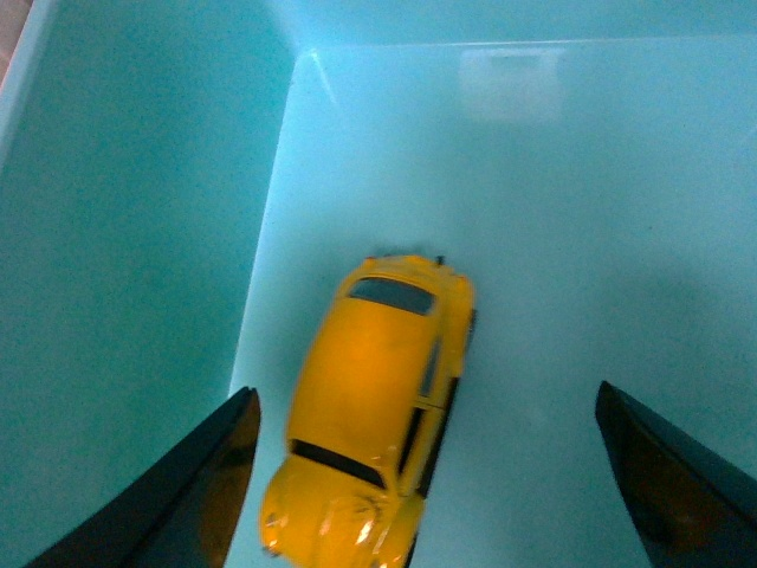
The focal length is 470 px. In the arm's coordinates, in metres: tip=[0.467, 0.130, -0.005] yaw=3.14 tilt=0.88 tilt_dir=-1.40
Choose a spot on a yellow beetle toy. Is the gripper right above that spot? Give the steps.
Yellow beetle toy: pixel (373, 420)
Where the gripper would land: (428, 403)
Offset right in the picture ≈ -0.013 m
Offset up in the picture ≈ -0.005 m
Picture right, in the arm's axes = (cos(yaw), sin(yaw)) = (cos(3.14), sin(3.14)) = (-1.000, 0.002)
Picture up, in the arm's axes = (-sin(yaw), cos(yaw)) = (-0.002, -1.000)
Move = offset right × picture right + offset up × picture up = -0.013 × (-1.000, 0.002) + (-0.005) × (-0.002, -1.000) = (0.013, 0.005) m
Goal = tip + move = (0.467, 0.130) + (0.013, 0.005) = (0.480, 0.135) m
Length of the move = √(0.013² + 0.005²) = 0.014 m
Lined up (within 0.02 m)? 0.014 < 0.02, so yes
